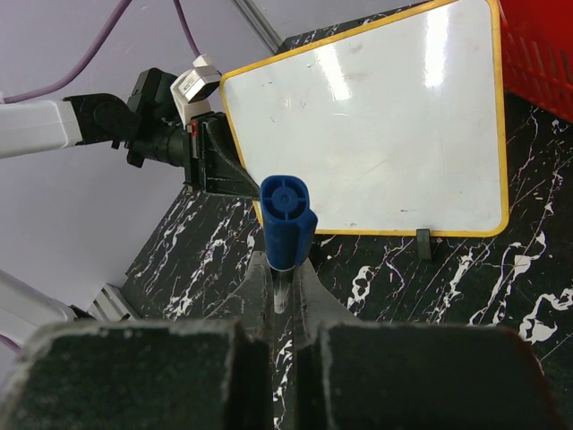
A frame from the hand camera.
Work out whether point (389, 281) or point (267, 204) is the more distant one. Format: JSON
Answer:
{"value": "point (389, 281)"}
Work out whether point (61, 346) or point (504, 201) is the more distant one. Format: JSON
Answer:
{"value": "point (504, 201)"}
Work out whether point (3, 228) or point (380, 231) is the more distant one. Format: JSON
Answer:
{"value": "point (3, 228)"}
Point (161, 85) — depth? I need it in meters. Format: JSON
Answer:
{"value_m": 0.462}
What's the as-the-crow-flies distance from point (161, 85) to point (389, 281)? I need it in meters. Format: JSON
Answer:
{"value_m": 0.380}
